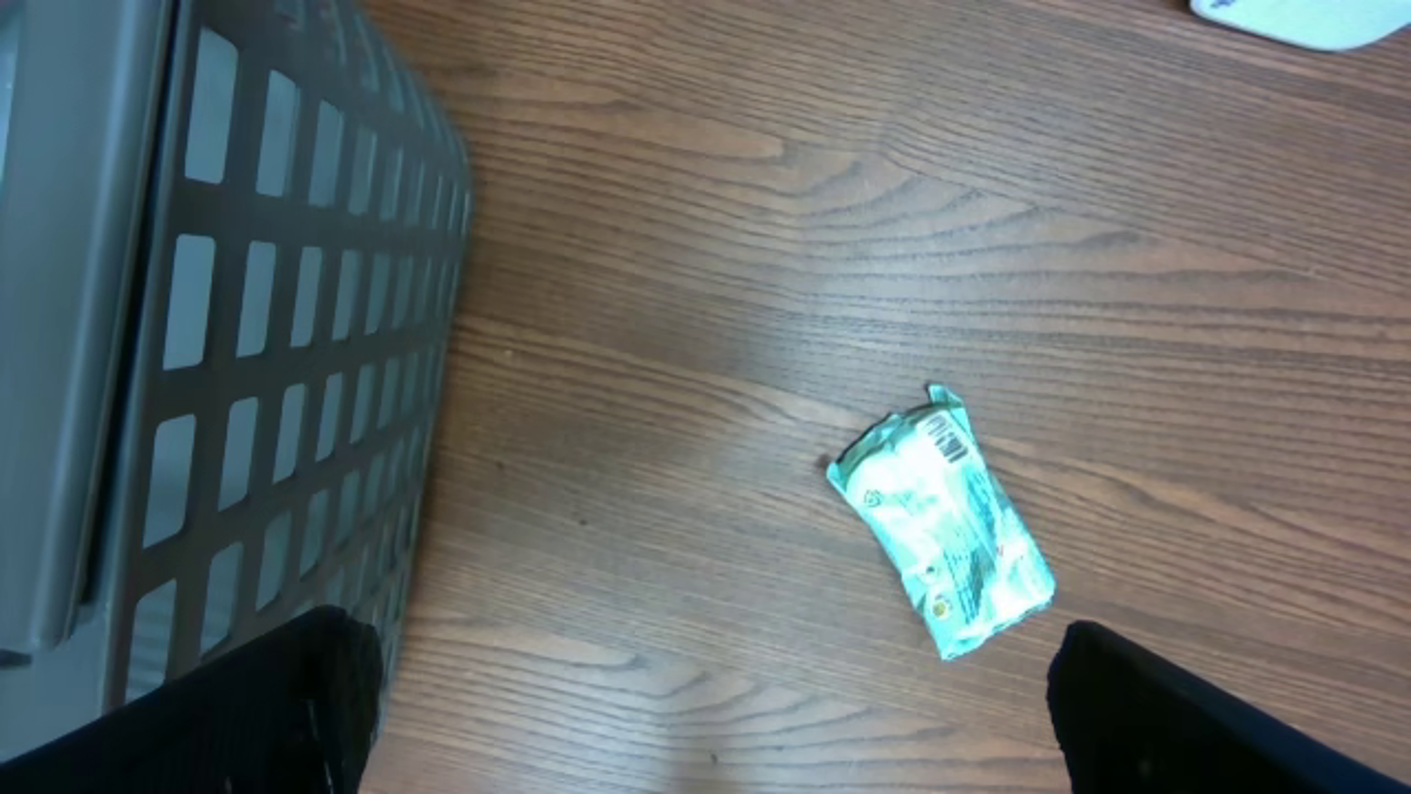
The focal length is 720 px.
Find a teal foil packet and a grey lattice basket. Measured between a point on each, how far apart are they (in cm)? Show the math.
Teal foil packet: pixel (909, 475), depth ≈ 35.7 cm
Grey lattice basket: pixel (305, 208), depth ≈ 17.2 cm
Gap across the image ≈ 21.4 cm
Depth gap = 35.7 - 17.2 = 18.5 cm
Straight-line distance = sqrt(gap across the image^2 + depth gap^2) = sqrt(21.4^2 + 18.5^2) = 28.3 cm
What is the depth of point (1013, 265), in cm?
36.5
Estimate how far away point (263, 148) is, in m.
0.148
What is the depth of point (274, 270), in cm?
16.2
